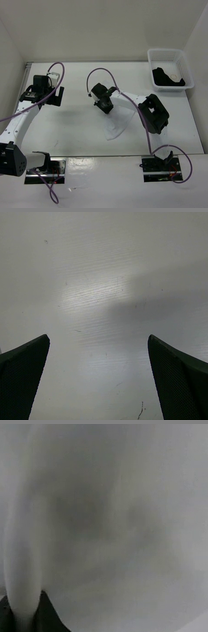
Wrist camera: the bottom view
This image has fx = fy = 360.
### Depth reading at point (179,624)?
19.6 centimetres

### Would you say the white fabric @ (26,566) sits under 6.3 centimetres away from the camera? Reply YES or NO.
NO

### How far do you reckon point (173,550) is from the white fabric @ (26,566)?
6.7 centimetres

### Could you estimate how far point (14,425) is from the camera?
12.4 centimetres

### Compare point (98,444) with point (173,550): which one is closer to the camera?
point (98,444)

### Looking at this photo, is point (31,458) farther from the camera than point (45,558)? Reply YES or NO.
NO

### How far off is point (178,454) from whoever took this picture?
14.6 centimetres

